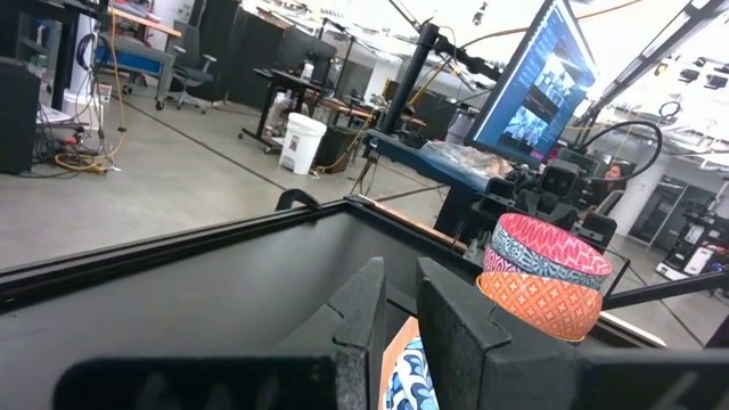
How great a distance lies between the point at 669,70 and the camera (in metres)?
4.177

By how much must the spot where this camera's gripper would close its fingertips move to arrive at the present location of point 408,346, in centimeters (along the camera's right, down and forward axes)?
(1.9, 8.0, 15.4)

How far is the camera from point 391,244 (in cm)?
71.5

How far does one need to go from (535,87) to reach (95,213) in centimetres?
213.2

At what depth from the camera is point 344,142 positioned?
13.719ft

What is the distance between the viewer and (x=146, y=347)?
0.990 ft

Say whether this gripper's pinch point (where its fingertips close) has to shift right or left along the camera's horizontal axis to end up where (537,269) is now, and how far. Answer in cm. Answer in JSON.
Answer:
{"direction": "right", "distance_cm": 15.0}

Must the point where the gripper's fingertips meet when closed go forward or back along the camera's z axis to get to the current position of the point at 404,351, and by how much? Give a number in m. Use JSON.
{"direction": "forward", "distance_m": 0.150}

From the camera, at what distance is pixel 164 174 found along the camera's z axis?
2.687m

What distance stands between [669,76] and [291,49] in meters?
4.326

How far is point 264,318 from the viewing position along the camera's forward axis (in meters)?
0.385

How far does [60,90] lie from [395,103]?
8.701ft

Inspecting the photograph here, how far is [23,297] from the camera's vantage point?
0.307 metres

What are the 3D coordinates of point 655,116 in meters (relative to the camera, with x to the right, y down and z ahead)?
(3.462, -1.111, 4.387)

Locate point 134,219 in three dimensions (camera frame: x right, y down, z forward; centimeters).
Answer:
(-127.2, 5.5, 200.3)

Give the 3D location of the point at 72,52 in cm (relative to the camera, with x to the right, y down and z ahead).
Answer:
(-200.9, -106.3, 248.4)

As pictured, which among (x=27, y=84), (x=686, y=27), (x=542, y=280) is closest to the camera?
(x=542, y=280)

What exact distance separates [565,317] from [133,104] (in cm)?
482.7

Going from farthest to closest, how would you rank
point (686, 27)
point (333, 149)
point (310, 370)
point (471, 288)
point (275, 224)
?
point (333, 149), point (686, 27), point (275, 224), point (471, 288), point (310, 370)

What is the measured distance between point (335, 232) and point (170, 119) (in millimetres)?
4135

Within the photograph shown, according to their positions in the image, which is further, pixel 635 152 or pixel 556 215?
pixel 635 152

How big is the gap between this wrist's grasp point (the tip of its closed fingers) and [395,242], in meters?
0.632

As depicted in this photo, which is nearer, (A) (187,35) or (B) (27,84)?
(B) (27,84)

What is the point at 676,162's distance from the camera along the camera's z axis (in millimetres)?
4418

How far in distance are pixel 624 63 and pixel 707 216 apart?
241.6 centimetres

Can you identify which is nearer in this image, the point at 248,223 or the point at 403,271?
the point at 248,223

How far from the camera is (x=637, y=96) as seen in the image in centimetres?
442.6
